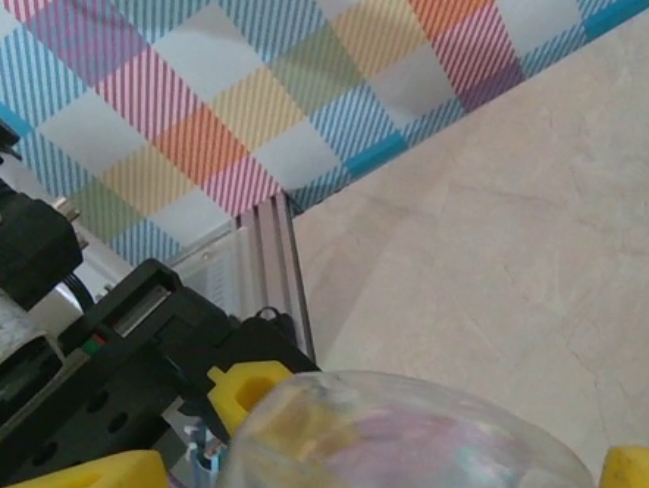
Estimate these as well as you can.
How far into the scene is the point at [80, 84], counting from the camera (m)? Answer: 0.666 meters.
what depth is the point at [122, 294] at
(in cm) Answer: Estimated at 16.7 centimeters.
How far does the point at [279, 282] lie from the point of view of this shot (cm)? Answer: 69.0 centimeters, roughly.
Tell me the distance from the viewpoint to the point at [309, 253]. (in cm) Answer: Its depth is about 69.7 centimeters.
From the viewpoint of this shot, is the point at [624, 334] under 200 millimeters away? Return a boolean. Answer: False
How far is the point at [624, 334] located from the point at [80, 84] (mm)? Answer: Roughly 608 millimeters.
